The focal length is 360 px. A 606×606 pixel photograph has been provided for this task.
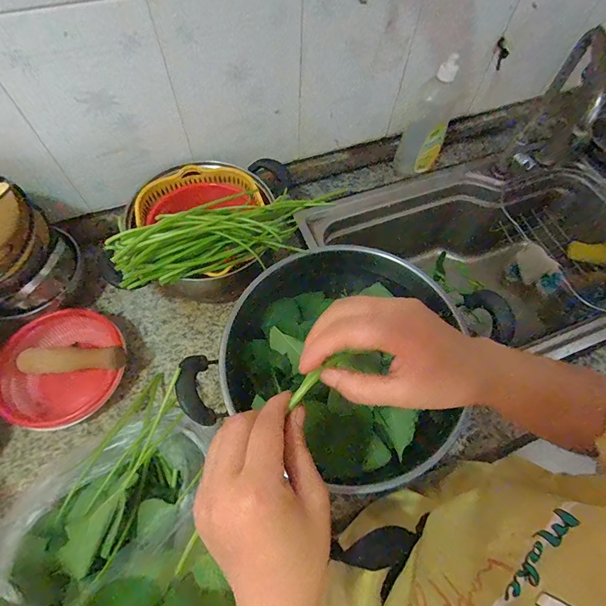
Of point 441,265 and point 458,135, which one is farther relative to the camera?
point 441,265

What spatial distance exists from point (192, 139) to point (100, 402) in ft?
1.45

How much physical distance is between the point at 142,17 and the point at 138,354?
18.39 inches

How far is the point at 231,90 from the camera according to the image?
571mm

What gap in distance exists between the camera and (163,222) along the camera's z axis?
489 mm

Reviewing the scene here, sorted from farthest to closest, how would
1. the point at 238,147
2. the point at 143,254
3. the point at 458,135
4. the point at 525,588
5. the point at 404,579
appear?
the point at 458,135 → the point at 238,147 → the point at 143,254 → the point at 404,579 → the point at 525,588

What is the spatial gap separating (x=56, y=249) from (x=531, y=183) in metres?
0.98

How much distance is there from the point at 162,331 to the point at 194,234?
201mm

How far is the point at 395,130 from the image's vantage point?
2.515 ft

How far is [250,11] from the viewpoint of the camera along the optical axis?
19.32 inches

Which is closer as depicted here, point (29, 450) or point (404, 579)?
point (404, 579)

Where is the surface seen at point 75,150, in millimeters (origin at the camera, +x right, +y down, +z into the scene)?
(-353, -237, 564)

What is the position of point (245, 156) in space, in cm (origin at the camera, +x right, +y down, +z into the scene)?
(-10.9, -27.4, 68.1)

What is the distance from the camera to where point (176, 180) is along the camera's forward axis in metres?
0.62

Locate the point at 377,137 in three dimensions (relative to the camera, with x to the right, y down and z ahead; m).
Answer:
(0.159, -0.354, 0.774)

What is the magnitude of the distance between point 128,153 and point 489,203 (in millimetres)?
772

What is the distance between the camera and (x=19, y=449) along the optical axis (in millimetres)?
527

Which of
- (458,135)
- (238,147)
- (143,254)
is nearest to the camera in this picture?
(143,254)

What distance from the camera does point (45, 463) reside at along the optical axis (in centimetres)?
51.9

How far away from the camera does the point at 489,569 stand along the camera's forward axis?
0.835ft

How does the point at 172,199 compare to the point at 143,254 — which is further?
the point at 172,199

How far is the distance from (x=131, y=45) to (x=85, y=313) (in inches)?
14.96

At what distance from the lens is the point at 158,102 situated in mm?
545
